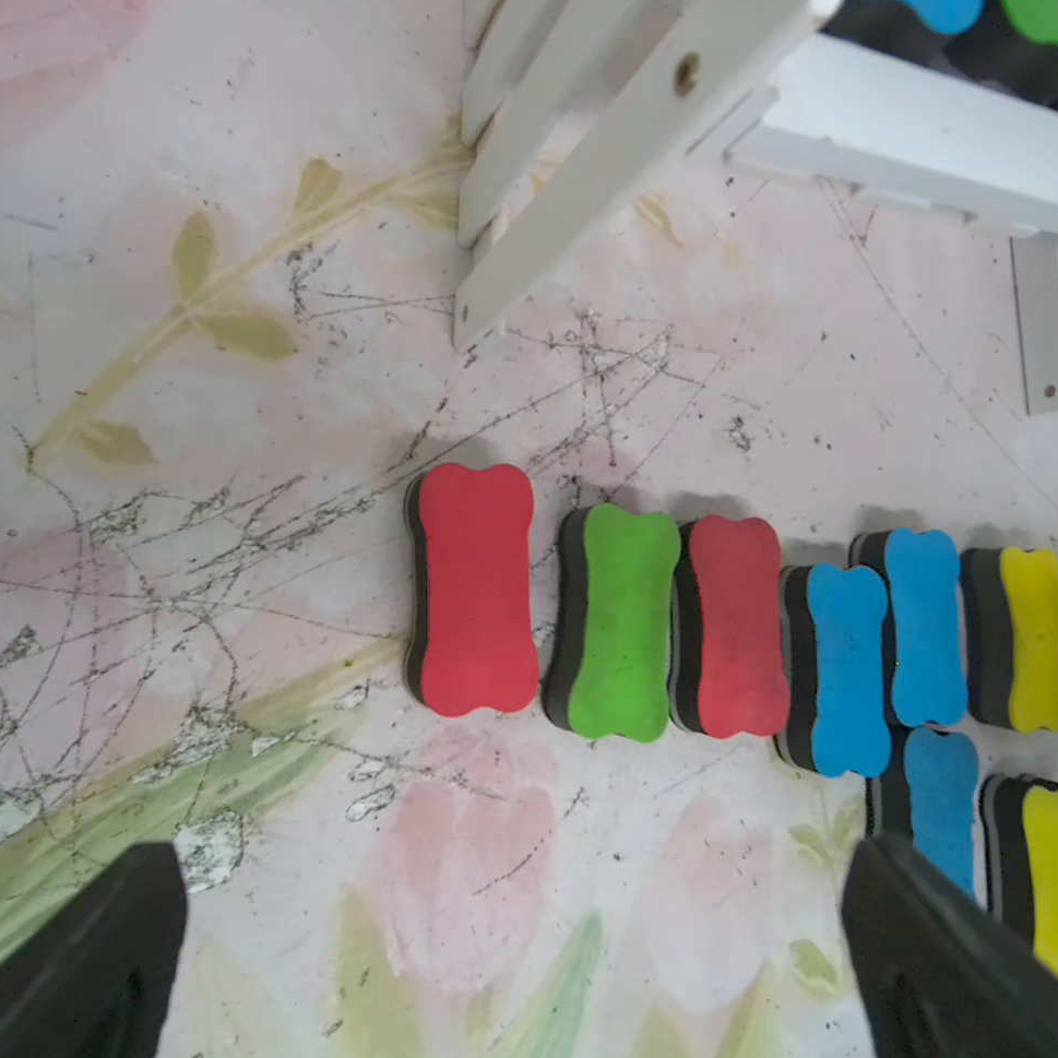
Could you tell me the width of the red-topped eraser at (466, 508) in centimeters? Spell it out. three centimetres
Looking at the adjacent green eraser at (605, 690), how wide is it in centimeters? Spell it out. four centimetres
Estimate the camera's range to the red-topped eraser at (466, 508). I need it in centimeters. Spell it out. twenty-three centimetres
What's the depth of the adjacent green eraser at (605, 690) in this frame in centimeters? Spell it out. twenty-three centimetres
Say how far the red-topped eraser at (466, 508) is from the adjacent green eraser at (605, 690). I need it in centimeters. Spell it out. seven centimetres
